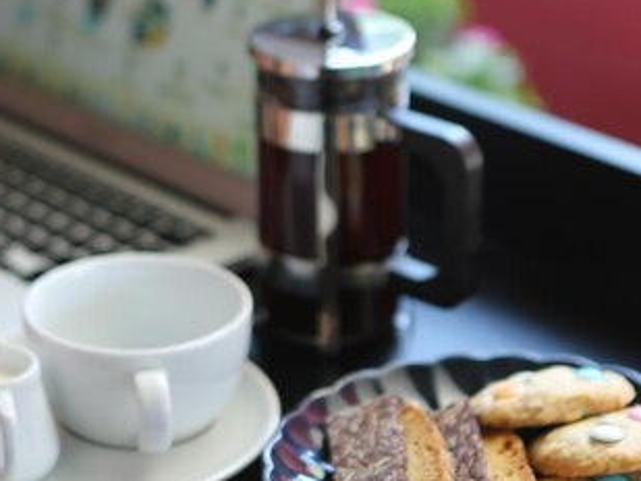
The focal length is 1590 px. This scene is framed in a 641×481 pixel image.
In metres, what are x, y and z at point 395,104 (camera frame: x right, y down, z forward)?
(0.04, -0.08, 0.93)

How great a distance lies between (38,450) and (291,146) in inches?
9.4

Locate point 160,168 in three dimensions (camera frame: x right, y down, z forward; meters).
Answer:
(-0.12, -0.05, 1.16)

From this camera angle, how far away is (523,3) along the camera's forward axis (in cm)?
226

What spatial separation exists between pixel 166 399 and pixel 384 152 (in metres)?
0.22

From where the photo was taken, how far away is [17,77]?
1.28 m

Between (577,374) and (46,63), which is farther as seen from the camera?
(46,63)

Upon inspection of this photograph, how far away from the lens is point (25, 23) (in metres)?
1.28

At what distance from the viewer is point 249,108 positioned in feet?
3.60

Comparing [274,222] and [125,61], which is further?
[125,61]

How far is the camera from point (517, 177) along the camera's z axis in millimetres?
1078

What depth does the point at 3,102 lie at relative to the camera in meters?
1.29

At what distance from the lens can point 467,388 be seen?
880 millimetres

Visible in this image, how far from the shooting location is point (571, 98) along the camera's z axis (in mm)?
2212

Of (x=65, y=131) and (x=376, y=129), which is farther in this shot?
(x=65, y=131)

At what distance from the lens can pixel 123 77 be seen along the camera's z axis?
119 centimetres

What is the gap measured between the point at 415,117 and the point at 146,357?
229 mm

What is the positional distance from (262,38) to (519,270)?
0.26 metres

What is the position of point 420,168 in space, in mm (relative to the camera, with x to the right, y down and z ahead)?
(71, -51, 1134)

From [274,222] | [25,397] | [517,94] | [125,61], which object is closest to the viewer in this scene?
[25,397]

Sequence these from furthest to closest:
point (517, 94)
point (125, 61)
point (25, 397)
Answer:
point (517, 94)
point (125, 61)
point (25, 397)

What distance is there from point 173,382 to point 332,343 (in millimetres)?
174

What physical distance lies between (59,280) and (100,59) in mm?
361
